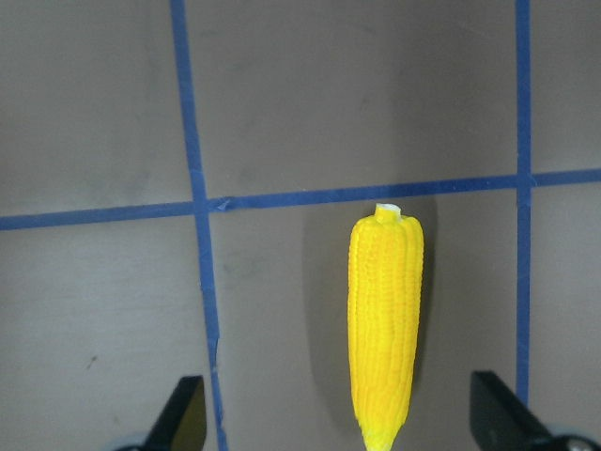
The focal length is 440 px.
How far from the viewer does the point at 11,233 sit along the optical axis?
12.44 inches

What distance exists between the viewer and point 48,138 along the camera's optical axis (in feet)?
1.005

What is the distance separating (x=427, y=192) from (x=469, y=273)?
0.070 meters

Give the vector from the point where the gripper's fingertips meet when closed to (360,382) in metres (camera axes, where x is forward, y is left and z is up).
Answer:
(0.138, -0.028, -0.049)

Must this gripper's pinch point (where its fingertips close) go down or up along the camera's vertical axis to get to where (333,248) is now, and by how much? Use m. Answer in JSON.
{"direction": "up", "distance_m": 0.042}

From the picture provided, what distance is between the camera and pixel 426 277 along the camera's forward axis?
1.072 ft

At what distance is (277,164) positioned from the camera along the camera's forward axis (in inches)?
12.27

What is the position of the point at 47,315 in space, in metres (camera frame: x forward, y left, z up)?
(0.326, 0.191, -0.066)

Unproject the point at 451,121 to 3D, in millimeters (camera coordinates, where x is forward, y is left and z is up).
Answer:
(309, -106, 75)

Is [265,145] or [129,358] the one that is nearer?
[265,145]

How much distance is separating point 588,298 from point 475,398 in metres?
0.249

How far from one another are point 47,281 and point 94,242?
47 mm

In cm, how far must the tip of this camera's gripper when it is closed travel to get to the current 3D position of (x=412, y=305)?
14.2

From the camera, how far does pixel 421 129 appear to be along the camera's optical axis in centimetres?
30.9

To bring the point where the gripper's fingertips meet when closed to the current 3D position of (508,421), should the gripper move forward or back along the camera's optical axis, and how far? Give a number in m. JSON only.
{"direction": "back", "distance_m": 0.043}

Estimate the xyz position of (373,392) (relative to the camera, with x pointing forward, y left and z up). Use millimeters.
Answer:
(294, -48, -112)

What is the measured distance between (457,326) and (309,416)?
135 mm

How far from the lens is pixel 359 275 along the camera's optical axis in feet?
0.944

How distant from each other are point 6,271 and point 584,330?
0.439 metres

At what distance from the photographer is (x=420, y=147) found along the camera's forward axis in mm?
311

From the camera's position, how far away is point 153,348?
331 millimetres

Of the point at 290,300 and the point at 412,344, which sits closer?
the point at 412,344

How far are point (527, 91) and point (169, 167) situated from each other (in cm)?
25.9

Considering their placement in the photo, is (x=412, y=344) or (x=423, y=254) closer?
(x=412, y=344)

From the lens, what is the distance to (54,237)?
0.317 meters
